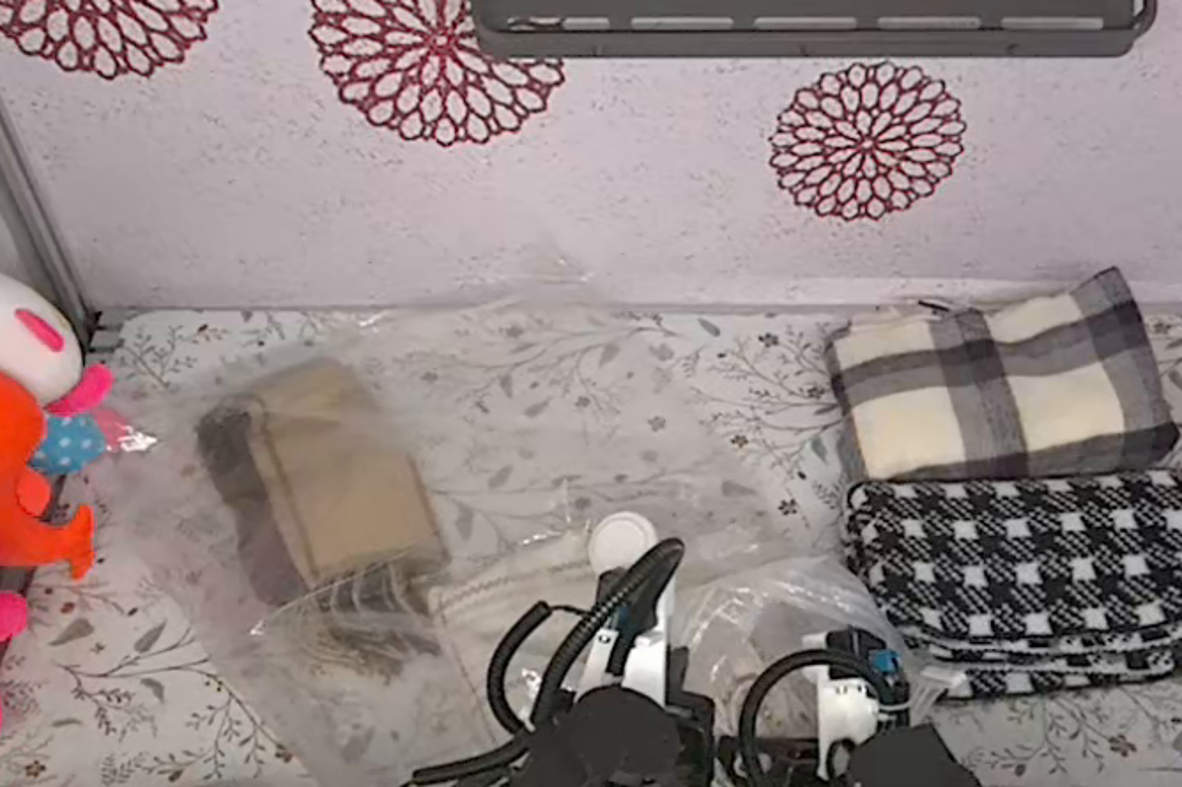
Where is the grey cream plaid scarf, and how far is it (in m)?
(1067, 375), 1.099 m
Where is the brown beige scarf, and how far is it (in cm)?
(310, 469), 105.5 cm
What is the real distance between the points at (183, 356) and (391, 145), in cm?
28.1
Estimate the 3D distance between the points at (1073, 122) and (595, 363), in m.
0.47
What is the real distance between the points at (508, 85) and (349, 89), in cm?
13.3
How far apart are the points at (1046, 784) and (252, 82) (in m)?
0.83
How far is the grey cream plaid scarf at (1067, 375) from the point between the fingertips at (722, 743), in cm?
44.5
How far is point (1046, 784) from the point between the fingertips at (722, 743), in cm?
24.4
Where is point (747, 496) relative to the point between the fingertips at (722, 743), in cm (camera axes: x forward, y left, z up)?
20.5, -3.3, 16.1
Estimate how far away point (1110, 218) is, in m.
1.21
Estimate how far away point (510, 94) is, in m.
1.10
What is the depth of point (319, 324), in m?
1.23
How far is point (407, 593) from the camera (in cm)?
100.7
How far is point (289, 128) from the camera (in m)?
1.12
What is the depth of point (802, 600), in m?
0.82
